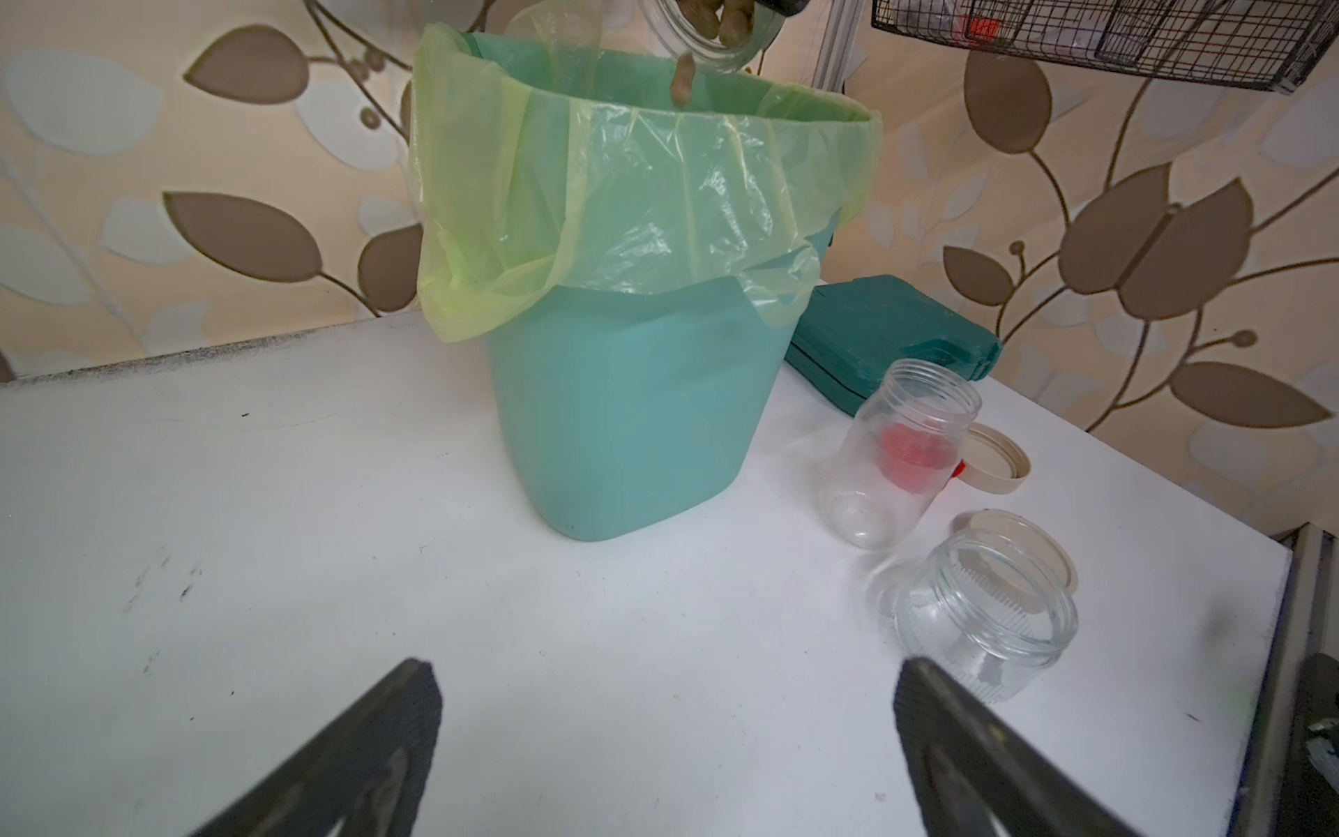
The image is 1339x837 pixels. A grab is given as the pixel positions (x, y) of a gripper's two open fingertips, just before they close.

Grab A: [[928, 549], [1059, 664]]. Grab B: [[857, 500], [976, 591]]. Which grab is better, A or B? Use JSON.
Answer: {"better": "A", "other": "finger_hits_object"}

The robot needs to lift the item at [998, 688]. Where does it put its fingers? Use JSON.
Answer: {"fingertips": [[917, 560], [1050, 682]]}

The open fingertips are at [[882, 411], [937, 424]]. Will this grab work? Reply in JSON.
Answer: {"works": false, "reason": "too_narrow"}

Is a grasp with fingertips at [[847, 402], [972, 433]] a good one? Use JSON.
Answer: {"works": true}

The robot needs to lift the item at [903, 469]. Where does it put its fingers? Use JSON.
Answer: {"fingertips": [[854, 395], [978, 459]]}

